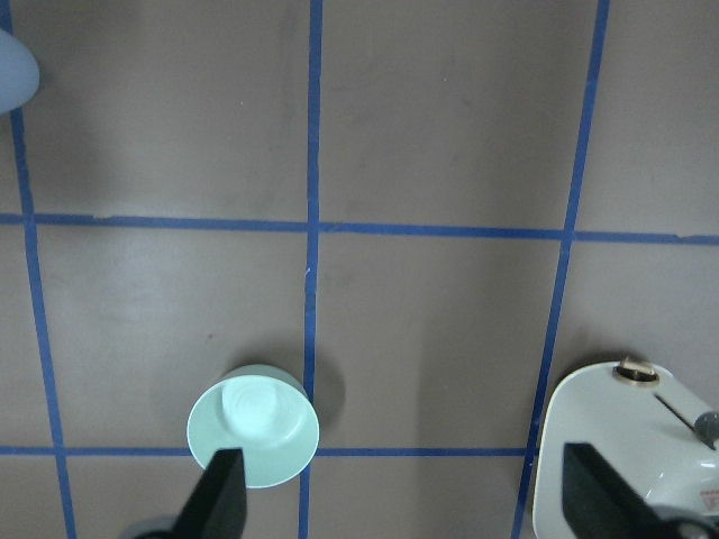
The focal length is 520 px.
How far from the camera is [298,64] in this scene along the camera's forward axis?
425mm

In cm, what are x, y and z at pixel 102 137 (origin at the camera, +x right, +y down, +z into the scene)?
(-21.5, -11.0, 43.2)

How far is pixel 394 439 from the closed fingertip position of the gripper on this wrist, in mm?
394

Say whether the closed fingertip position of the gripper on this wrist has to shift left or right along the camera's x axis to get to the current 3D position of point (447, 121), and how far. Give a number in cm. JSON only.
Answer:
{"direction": "right", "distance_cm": 6.1}

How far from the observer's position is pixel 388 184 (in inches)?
18.07

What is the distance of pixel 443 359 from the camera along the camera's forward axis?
51.3cm

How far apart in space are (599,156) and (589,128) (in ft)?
0.089

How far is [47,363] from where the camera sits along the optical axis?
0.487 metres

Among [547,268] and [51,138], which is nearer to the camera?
[51,138]

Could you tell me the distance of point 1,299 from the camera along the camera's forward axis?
1.531 feet

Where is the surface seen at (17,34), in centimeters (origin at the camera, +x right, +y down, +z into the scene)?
(-27.0, -18.5, 40.7)

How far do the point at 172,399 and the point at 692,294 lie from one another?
517 mm

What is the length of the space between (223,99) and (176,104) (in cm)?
3.8

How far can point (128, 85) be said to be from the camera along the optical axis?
422 mm

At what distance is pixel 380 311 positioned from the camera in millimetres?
494

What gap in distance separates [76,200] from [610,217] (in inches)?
18.66

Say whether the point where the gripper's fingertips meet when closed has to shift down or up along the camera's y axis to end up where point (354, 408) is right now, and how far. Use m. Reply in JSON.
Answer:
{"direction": "down", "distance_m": 0.081}

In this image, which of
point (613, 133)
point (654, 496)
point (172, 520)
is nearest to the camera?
point (654, 496)

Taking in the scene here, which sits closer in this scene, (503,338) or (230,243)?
(230,243)

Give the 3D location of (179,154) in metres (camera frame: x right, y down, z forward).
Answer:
(-0.154, -0.097, 0.440)

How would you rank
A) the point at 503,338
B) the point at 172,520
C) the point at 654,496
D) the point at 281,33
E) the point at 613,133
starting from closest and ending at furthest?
the point at 654,496
the point at 281,33
the point at 613,133
the point at 503,338
the point at 172,520

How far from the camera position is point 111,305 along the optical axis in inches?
18.71

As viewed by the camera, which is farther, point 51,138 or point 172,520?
point 172,520

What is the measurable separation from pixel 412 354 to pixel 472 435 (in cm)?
11.4

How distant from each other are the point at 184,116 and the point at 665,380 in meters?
0.485

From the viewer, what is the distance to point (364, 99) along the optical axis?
1.433 feet

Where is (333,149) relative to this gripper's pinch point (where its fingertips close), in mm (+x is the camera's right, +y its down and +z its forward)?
(-36, -160, 287)
